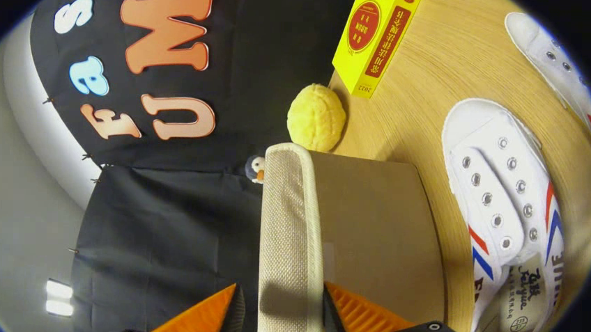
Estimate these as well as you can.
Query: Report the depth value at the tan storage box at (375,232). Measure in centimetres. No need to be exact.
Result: around 18cm
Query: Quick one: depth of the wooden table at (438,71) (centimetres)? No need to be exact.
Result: around 22cm
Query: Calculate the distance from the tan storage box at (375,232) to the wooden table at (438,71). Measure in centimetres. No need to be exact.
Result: around 23cm
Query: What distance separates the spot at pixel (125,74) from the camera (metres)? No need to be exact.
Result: around 0.60m
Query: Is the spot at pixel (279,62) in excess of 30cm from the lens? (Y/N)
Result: Y
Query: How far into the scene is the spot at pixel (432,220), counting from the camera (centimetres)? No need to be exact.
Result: around 22cm
